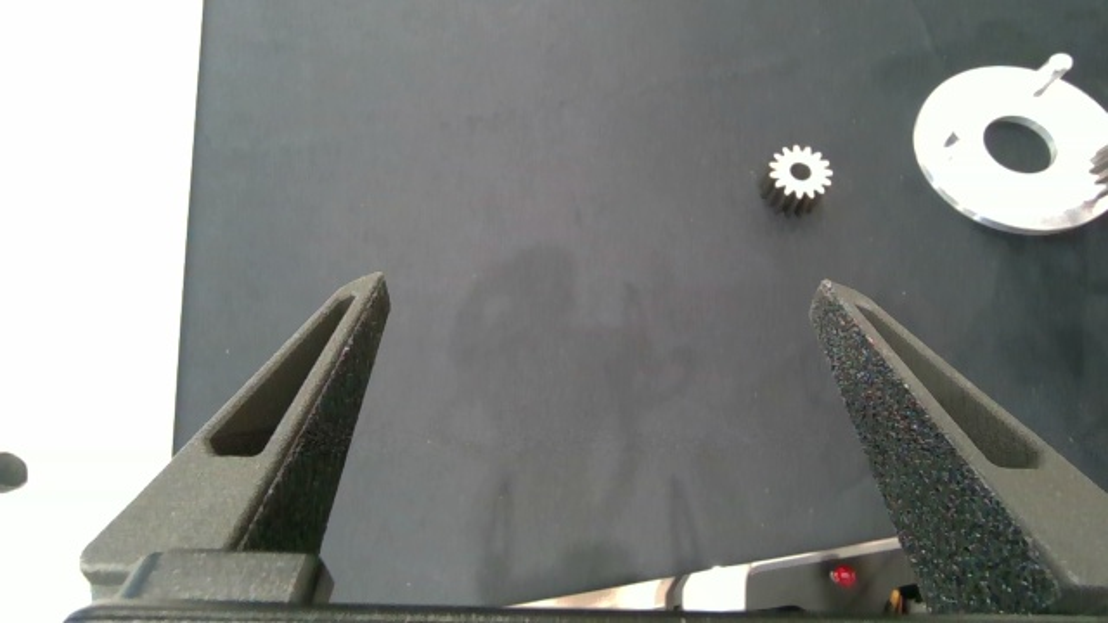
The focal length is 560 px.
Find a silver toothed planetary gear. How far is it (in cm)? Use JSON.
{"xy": [798, 179], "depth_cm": 40.0}
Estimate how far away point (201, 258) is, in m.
0.42
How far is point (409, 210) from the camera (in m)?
0.42
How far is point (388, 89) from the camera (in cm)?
46.2
